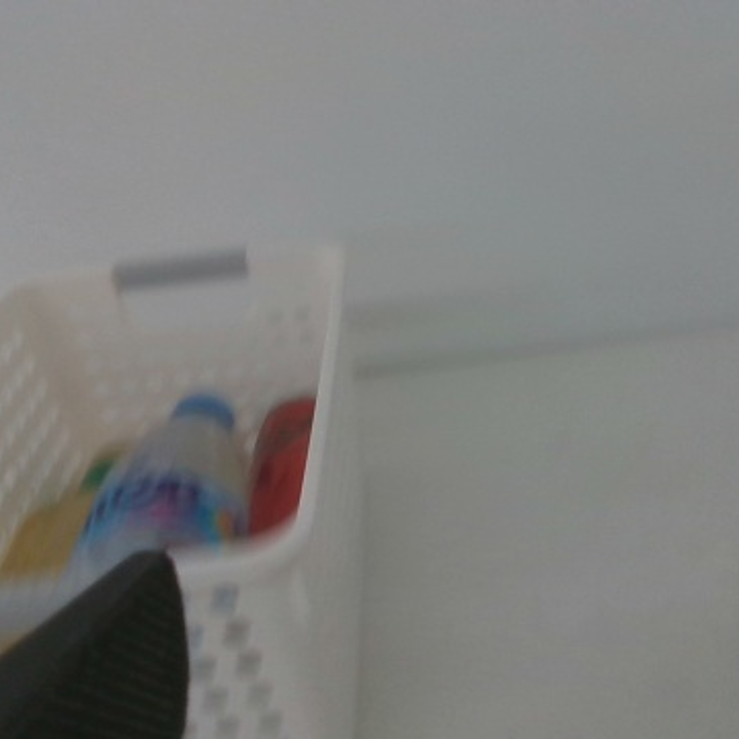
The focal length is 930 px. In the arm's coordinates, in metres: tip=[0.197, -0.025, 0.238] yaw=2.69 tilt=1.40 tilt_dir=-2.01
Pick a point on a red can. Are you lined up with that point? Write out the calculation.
Red can: at (280, 456)
Going straight down, the gripper lands: below the picture
Offset right in the picture ≈ -0.092 m
Offset up in the picture ≈ 0.275 m
Picture right, in the arm's axes = (cos(yaw), sin(yaw)) = (cos(2.69), sin(2.69)) = (-0.900, 0.436)
Picture up, in the arm's axes = (-sin(yaw), cos(yaw)) = (-0.436, -0.900)
Move = offset right × picture right + offset up × picture up = -0.092 × (-0.900, 0.436) + 0.275 × (-0.436, -0.900) = (-0.037, -0.288) m
Goal = tip + move = (0.197, -0.025) + (-0.037, -0.288) = (0.160, -0.313) m
Length of the move = √((-0.037)² + (-0.288)²) = 0.290 m
Lined up (within 0.02 m)? 0.290 ≥ 0.02, so no
